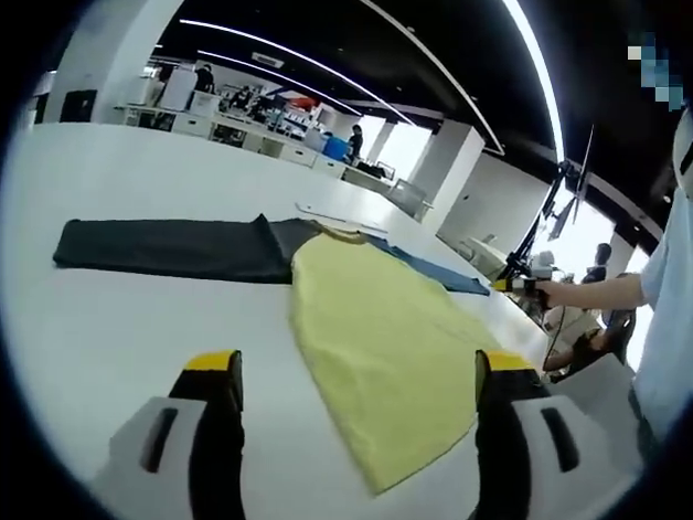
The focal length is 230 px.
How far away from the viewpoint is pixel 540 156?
2.886 m

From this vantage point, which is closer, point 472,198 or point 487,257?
point 487,257

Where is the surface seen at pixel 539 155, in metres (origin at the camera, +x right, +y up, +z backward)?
(3.568, 1.943, -2.873)

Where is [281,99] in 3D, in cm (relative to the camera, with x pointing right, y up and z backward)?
(-160.4, 382.5, -447.9)

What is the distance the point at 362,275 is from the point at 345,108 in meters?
6.644

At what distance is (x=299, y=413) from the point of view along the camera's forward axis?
5.59 inches

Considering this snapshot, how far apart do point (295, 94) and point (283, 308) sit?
6667mm

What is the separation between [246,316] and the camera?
0.656 ft

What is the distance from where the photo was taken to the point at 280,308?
231mm

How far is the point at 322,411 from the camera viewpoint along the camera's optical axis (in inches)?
5.97

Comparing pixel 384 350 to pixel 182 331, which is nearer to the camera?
pixel 182 331

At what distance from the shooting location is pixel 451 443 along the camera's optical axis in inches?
6.02

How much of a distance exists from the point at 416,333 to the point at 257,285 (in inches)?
8.33

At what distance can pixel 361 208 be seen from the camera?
80.0 centimetres

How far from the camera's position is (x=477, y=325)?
1.317ft

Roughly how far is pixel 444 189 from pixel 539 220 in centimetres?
351.8

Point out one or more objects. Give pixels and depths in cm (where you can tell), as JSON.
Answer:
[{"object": "white table", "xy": [114, 327]}, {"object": "dark sleeve", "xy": [169, 247], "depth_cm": 21.1}, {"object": "yellow garment", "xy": [390, 349], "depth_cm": 24.6}]

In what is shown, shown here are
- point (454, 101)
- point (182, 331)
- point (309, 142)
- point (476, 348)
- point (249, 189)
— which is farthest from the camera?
point (454, 101)
